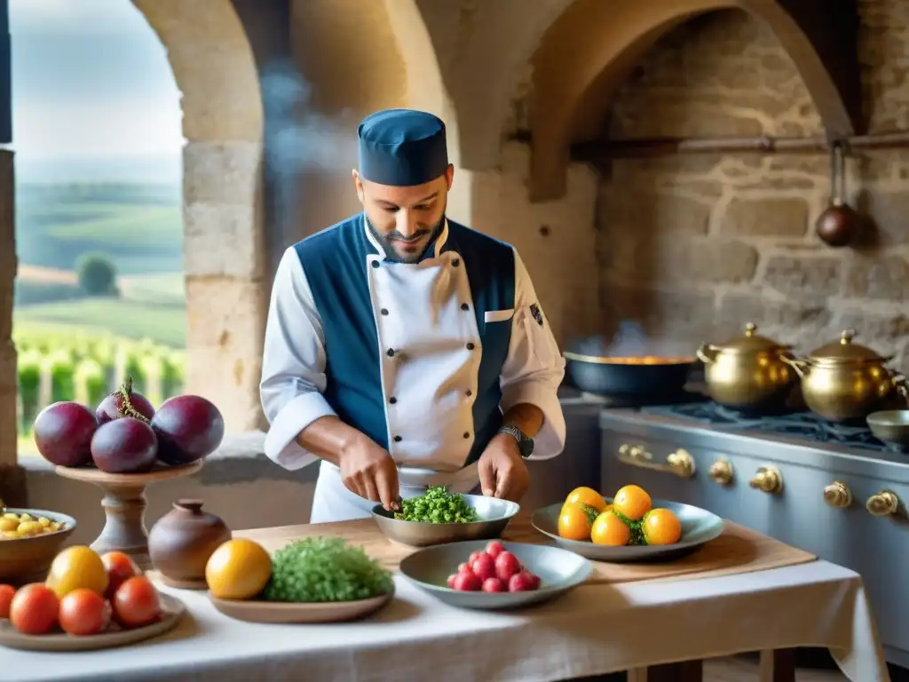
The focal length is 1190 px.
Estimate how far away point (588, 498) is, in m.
2.438
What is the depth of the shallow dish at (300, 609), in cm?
193.2
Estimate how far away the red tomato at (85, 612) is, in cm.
182.3
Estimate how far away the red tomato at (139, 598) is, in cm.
186.8
